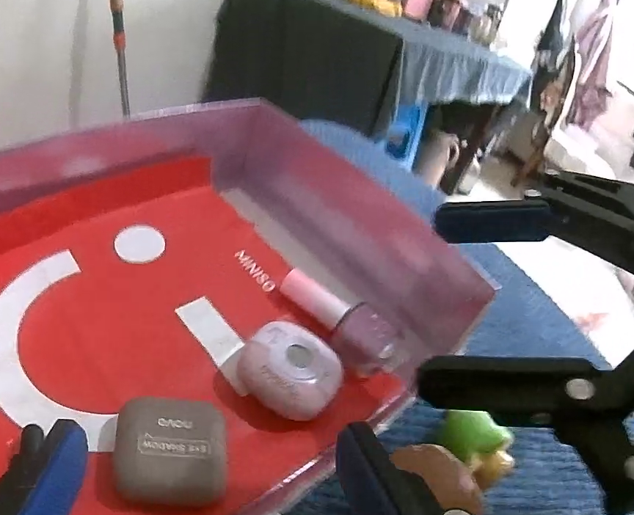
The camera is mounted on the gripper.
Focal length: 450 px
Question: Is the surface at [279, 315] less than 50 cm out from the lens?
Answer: Yes

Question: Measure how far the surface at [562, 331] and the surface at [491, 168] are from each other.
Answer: Roughly 258.4 cm in a straight line.

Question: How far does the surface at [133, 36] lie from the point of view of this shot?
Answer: About 118.5 cm from the camera.

